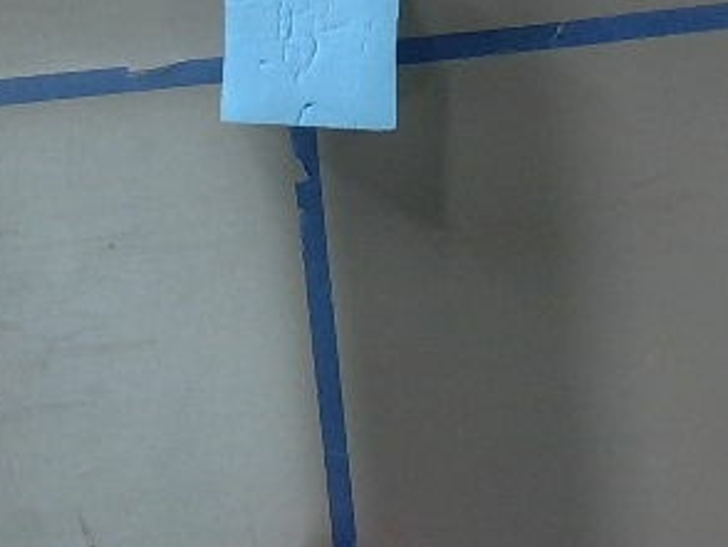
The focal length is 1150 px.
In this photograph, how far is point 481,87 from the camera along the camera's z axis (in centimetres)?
44.0

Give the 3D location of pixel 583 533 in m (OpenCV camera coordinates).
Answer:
(0.091, 0.107, 0.490)

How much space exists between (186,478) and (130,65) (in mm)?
169

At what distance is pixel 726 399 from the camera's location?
47.8cm

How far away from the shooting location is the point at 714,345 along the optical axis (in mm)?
472

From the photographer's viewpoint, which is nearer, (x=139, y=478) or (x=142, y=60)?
(x=142, y=60)

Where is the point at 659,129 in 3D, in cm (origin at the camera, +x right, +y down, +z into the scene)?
(11.5, -5.6, 44.8)

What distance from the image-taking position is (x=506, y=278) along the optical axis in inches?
18.10

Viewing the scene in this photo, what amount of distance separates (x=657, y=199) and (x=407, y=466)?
147 millimetres

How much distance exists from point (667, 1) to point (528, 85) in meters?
0.061

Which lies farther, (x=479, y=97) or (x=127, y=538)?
(x=127, y=538)

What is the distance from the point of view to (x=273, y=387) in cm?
46.6

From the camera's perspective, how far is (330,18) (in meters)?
0.371

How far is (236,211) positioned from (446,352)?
10.2cm

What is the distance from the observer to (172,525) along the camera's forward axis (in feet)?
1.570

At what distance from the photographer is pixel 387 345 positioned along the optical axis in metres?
0.464

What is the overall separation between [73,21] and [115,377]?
0.142 m

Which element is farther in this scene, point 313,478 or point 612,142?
point 313,478

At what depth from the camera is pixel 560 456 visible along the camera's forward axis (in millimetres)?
481

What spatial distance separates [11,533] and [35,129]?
0.167 meters

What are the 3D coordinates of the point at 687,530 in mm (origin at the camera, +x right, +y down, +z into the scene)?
(134, 106, 493)
